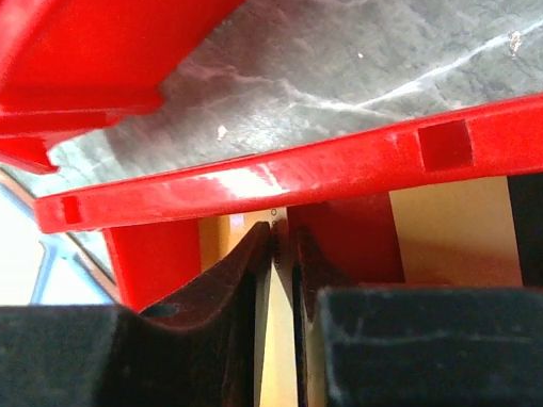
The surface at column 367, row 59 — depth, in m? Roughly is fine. About 0.14 m
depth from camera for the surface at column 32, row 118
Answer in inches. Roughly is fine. About 6 in
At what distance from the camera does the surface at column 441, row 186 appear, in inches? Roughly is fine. About 5 in
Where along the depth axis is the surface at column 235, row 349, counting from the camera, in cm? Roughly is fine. About 8 cm
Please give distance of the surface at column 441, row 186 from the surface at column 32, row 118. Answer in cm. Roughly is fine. About 13 cm
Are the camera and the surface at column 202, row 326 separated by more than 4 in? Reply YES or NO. NO
